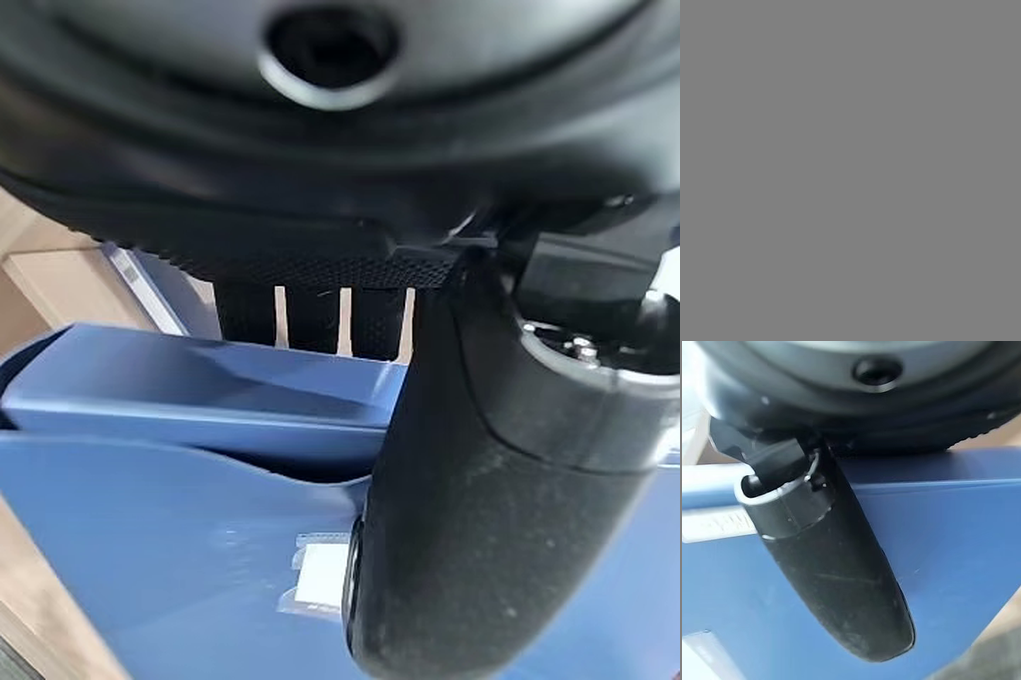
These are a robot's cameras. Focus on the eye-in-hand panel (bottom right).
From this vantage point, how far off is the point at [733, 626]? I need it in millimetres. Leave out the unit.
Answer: 111
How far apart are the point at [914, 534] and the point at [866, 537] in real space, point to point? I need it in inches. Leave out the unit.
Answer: 1.4
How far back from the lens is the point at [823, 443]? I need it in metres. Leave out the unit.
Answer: 0.061
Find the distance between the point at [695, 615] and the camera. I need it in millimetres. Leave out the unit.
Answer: 103
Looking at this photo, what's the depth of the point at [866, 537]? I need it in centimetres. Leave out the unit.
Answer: 6.9
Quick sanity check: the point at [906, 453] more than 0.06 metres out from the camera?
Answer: yes
